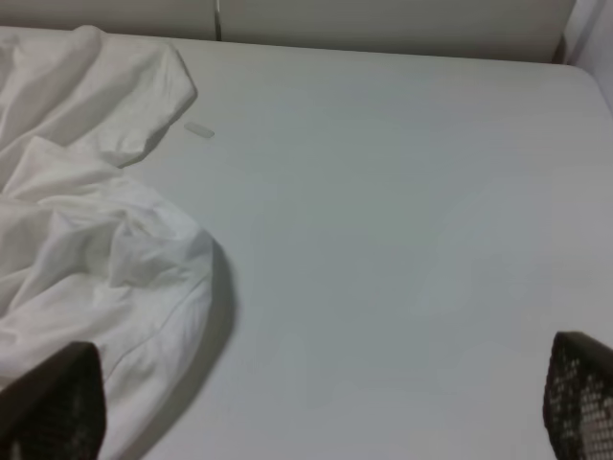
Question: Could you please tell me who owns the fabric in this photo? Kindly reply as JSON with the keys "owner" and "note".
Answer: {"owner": null, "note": "The photo can't show who owns the fabric."}

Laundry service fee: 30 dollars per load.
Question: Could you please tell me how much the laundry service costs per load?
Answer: 30 dollars per load.

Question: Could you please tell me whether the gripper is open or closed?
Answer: The gripper is open.

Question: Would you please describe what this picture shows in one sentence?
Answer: The picture shows crumpled white fabric on the left of a plain, pale surface, with dark gripper tips at the two lower corners.

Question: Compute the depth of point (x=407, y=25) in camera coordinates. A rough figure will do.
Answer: 67cm

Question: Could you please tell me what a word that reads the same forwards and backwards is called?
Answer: It is called a palindrome.

